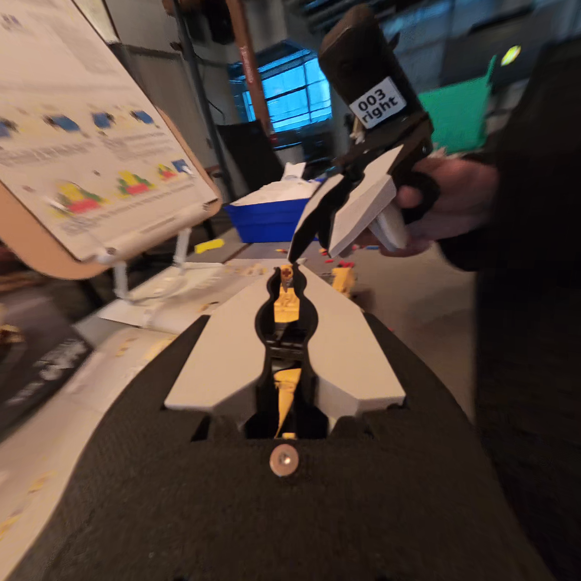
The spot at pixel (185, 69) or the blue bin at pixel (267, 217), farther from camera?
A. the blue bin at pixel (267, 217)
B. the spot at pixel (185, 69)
B
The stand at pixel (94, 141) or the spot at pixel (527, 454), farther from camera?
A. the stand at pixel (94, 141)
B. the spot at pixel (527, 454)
A
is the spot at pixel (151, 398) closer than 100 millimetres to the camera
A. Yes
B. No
A
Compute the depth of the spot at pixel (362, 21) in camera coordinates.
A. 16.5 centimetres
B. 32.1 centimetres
A
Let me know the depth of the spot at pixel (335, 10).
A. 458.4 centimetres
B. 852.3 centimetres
A
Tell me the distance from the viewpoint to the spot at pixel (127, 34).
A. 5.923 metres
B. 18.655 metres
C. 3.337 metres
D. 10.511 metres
C
